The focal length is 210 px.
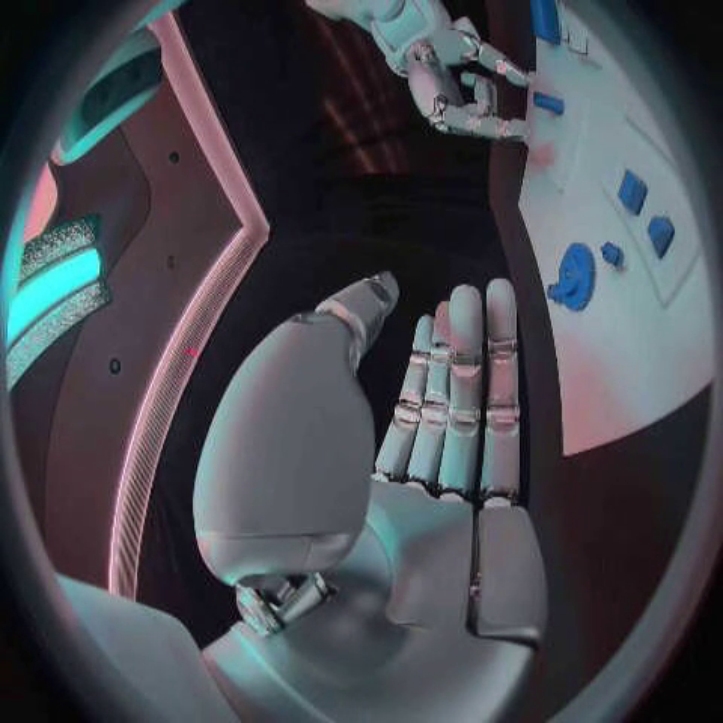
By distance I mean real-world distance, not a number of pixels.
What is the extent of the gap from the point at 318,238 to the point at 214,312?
722mm

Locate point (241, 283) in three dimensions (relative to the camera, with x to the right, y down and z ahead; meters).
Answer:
(-0.769, -0.388, 1.124)

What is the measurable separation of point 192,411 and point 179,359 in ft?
0.81

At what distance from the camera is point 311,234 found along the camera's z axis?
109.9cm

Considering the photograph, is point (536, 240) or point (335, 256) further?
point (335, 256)

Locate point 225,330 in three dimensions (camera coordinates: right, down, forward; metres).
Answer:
(-0.798, -0.140, 1.018)

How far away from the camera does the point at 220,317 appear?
42.25 inches

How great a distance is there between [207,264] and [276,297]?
0.53 m

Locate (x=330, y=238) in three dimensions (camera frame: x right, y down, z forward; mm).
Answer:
(-183, -535, 1039)

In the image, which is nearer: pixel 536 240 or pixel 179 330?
pixel 536 240

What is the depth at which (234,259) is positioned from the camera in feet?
3.52

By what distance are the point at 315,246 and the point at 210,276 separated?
2.192 feet

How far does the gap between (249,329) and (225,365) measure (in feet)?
0.66

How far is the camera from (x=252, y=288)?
1.07m

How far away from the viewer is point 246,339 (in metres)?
0.95

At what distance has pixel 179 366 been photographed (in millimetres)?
873

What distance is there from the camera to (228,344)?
97.3cm

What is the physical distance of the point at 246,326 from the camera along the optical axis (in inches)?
38.66

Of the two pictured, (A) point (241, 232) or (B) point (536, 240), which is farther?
(A) point (241, 232)

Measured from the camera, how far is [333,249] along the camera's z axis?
1002mm

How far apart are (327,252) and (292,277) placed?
8.29 inches
